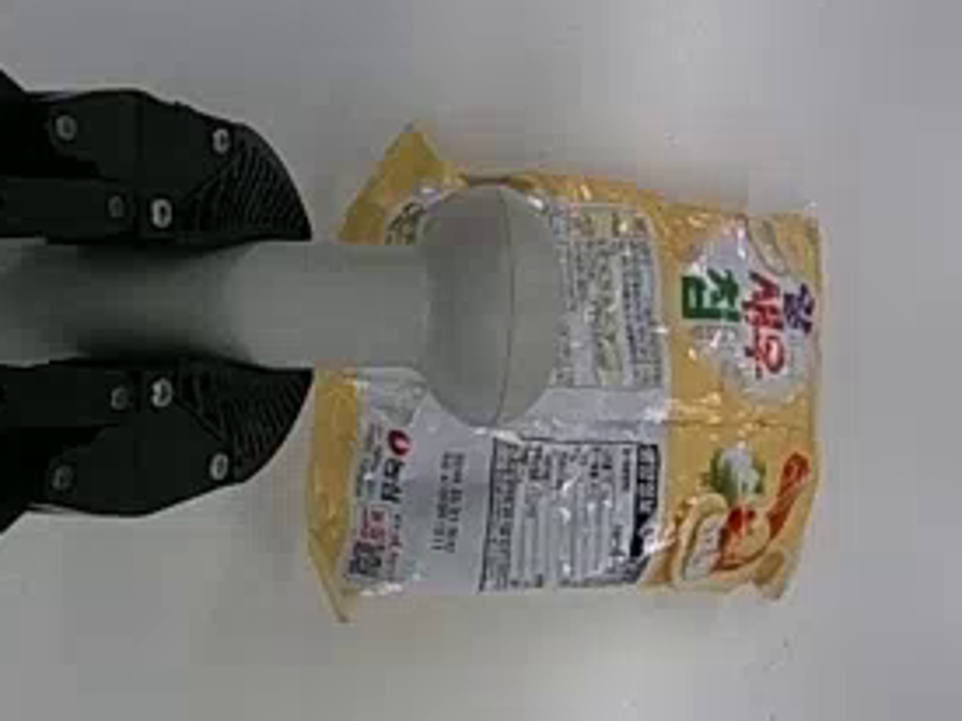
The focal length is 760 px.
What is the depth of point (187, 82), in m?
0.274
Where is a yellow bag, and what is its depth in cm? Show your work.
Location: (645, 484)
Opposite edges: (560, 587), (569, 178)
Size in pixels = √((569 − 560)² + (587 − 178)²) = 409 px
Actual size ≈ 15.5 cm
Distance from the camera = focal length × actual size ÷ size in pixels = 760 × 15.5 ÷ 409 = 28.8 cm
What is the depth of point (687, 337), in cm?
30.2
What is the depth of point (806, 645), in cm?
41.4
